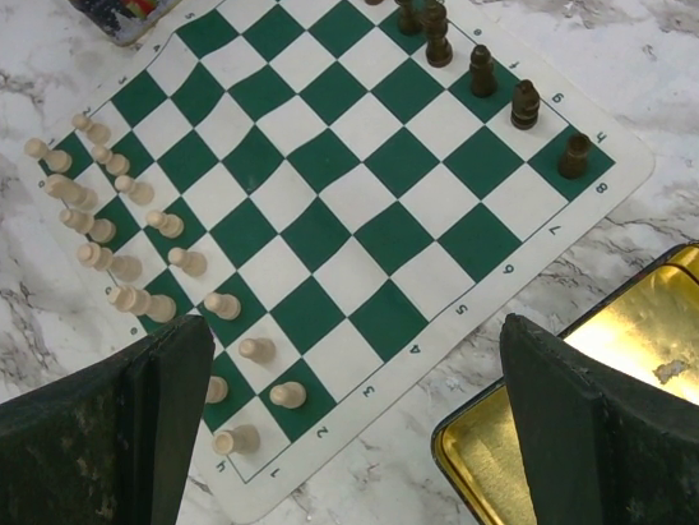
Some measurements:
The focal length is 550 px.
lens-to-surface at <570, 308> distance (m): 0.31
camera depth of the surface at <441, 28> (m): 0.34
the surface at <603, 116> depth value (m): 0.33
farther target (the surface at <598, 307>, the surface at <63, 118>): surface at <63, 118>
Euclidean distance the surface at <63, 118> to the surface at <183, 211> (m): 0.14
the surface at <183, 211> range from camera (m): 0.39
range to the surface at <323, 239> (m): 0.36
